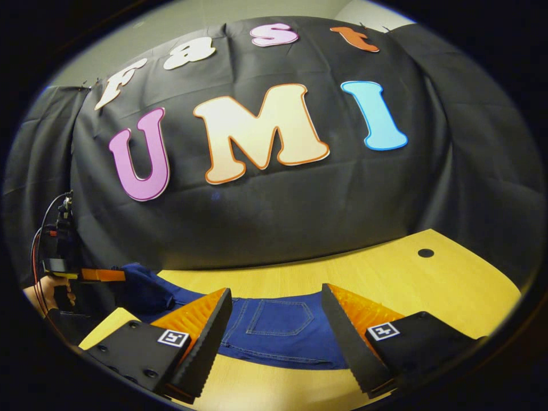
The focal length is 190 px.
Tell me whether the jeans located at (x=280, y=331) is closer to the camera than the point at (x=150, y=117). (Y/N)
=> Y
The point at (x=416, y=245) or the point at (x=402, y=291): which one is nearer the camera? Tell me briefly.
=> The point at (x=402, y=291) is closest.
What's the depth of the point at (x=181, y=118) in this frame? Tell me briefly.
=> Depth: 19.0 inches.
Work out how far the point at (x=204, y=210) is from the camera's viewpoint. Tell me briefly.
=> I'd say 21.0 inches.
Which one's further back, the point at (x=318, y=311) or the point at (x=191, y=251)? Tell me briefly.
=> The point at (x=191, y=251).
